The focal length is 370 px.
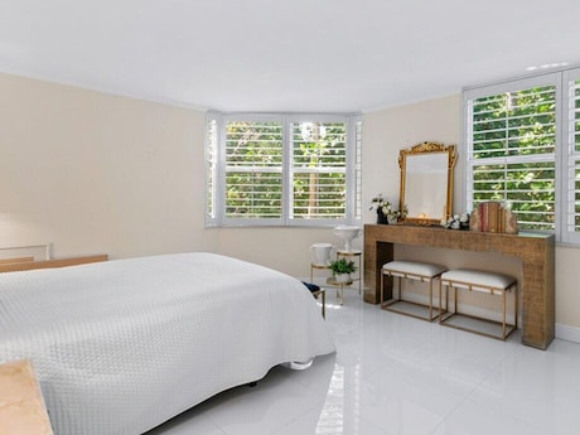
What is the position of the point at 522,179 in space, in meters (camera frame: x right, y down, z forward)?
(2.18, -0.35, 3.22)

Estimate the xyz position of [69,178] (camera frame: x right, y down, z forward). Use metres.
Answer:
(-2.17, -0.40, 3.98)

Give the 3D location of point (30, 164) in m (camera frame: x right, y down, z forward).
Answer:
(-2.39, -0.51, 3.76)

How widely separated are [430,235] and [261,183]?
232cm

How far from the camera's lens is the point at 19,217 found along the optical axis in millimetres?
3726

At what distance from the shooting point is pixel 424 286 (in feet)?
13.3

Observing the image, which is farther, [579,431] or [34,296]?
[34,296]

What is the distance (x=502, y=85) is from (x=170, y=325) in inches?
136

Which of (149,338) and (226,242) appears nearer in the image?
(149,338)

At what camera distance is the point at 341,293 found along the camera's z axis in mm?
4330

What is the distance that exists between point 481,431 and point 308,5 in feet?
8.49

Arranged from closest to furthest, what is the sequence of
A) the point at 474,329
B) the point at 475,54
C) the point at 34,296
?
the point at 34,296
the point at 475,54
the point at 474,329

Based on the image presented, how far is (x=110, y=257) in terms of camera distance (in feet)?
14.0

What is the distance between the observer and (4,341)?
1.74 m

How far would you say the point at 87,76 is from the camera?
3730 mm

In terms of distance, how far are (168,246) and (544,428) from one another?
3999mm

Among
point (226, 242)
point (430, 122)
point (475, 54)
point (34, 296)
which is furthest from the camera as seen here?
point (226, 242)

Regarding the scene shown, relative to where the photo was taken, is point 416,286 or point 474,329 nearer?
point 474,329

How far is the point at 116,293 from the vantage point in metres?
2.36

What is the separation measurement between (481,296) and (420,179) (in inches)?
54.0

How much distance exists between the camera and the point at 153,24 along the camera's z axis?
8.29ft

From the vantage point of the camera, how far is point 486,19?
2.18 m

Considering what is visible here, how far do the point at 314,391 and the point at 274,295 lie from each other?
2.13 ft
